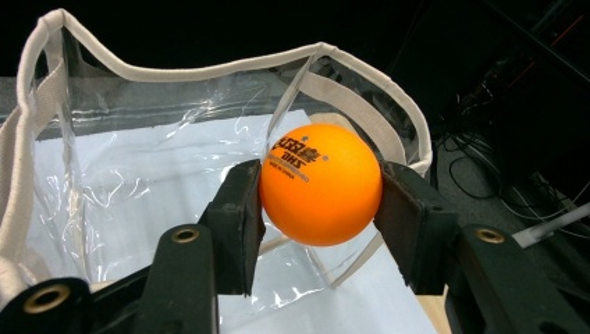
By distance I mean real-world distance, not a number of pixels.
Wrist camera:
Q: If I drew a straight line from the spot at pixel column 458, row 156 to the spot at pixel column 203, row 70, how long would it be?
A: 1.7 m.
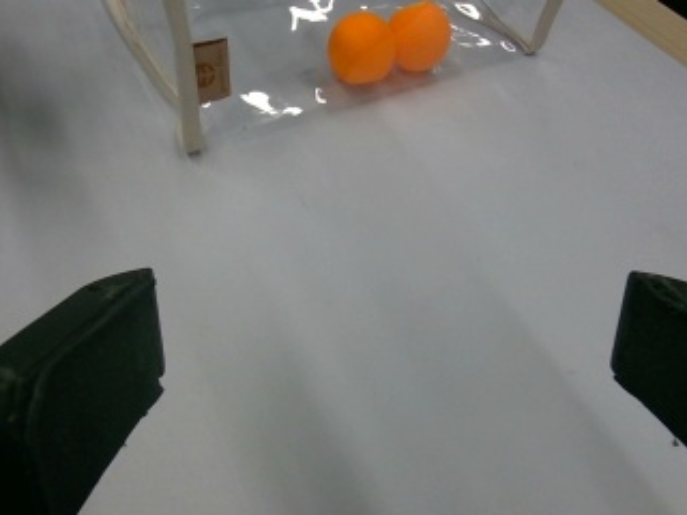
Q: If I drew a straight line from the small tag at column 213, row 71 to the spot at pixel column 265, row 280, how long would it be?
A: 0.1 m.
